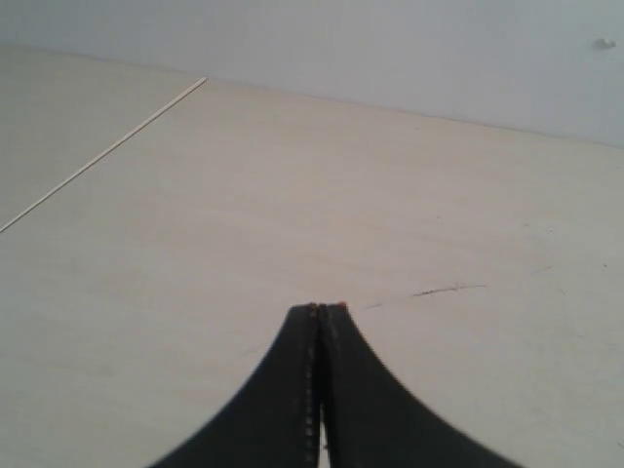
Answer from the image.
How far off is point 402,214 from whoever took this picture? Tell me briefly.
Answer:
The depth is 46.7 centimeters.
I'd like to know the distance between point 483,262 and point 67,129. Tell me briefly.
Answer:
Estimated: 48.7 centimeters.
Is point 306,372 less than 3.8 centimeters away from where the picture was taken? Write 1 for yes and 0 for no.
Answer:
0
